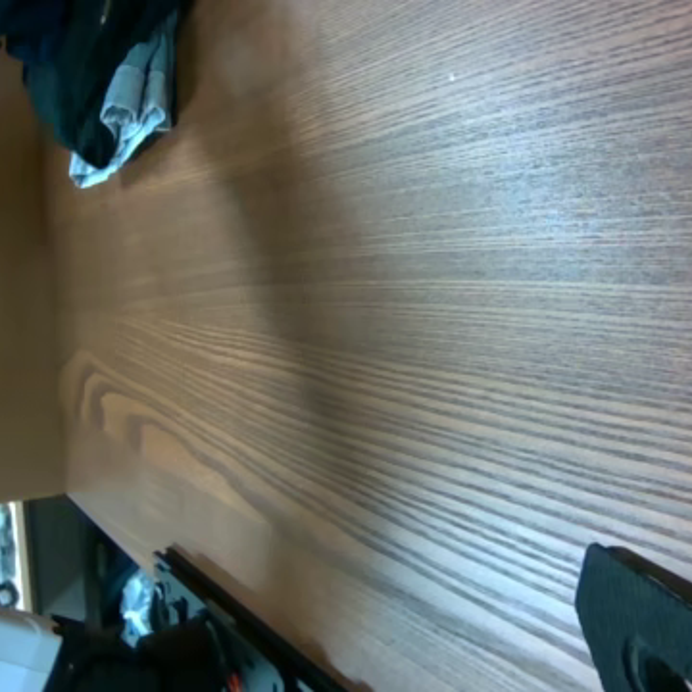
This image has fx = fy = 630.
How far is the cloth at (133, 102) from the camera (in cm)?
47.9
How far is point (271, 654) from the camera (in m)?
0.449
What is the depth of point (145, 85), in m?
0.500
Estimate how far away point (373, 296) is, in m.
0.355
